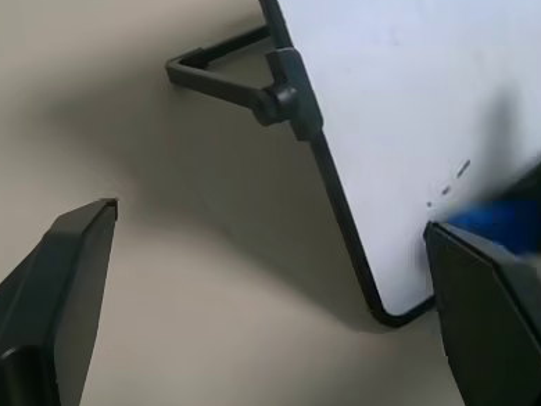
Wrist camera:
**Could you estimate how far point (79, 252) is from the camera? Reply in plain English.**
The depth of point (79, 252) is 9.4 centimetres.

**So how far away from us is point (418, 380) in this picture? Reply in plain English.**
The depth of point (418, 380) is 22.3 centimetres.

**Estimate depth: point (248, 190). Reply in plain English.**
Point (248, 190) appears at a camera distance of 26.5 centimetres.

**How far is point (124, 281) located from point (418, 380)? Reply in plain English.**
From point (124, 281) to point (418, 380) it is 12.9 centimetres.

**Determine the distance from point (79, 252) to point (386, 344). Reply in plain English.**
Taking depth into account, point (79, 252) and point (386, 344) are 16.7 centimetres apart.

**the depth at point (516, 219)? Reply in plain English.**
The distance from the camera to point (516, 219) is 25.5 centimetres.

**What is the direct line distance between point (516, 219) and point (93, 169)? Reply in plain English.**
The Euclidean distance from point (516, 219) to point (93, 169) measures 19.7 centimetres.

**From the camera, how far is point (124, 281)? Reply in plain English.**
The camera sees point (124, 281) at a depth of 23.7 centimetres.

